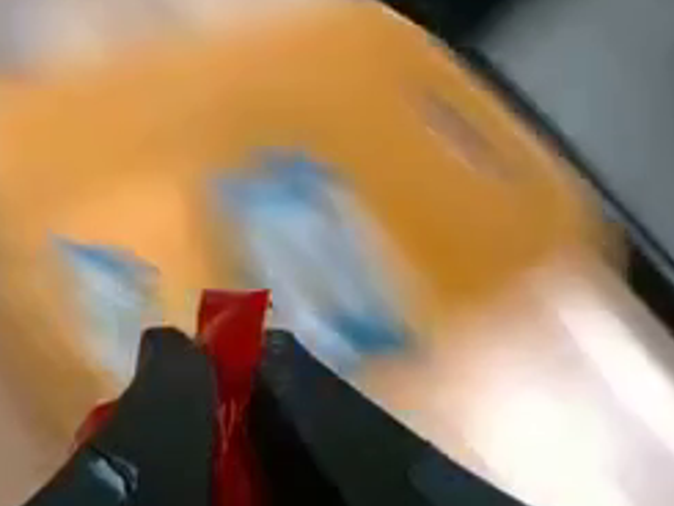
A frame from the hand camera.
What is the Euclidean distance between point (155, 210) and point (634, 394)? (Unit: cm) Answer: 22.1 cm
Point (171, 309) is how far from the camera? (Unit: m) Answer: 0.330 m
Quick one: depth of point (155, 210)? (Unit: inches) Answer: 13.9 in
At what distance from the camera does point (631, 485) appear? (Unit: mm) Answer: 386 mm
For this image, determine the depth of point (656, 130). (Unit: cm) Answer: 224.8 cm
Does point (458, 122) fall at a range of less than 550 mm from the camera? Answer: yes
